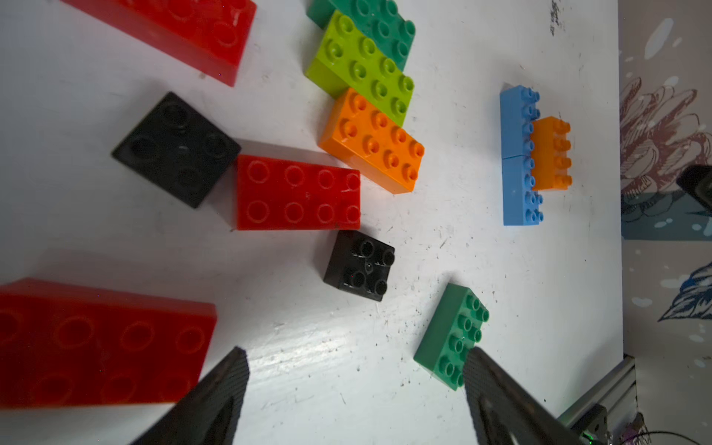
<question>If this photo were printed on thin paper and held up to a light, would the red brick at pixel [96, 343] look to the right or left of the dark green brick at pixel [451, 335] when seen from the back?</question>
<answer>Right.</answer>
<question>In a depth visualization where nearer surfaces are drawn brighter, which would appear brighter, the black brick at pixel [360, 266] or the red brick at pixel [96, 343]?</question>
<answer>The red brick.</answer>
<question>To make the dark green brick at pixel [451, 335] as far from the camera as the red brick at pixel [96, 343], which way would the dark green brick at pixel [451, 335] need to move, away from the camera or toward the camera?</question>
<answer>Toward the camera.</answer>
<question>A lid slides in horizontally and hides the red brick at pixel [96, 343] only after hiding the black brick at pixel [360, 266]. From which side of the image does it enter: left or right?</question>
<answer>Right.</answer>
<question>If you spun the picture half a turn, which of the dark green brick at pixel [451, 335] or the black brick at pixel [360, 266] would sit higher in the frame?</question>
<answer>The dark green brick.</answer>
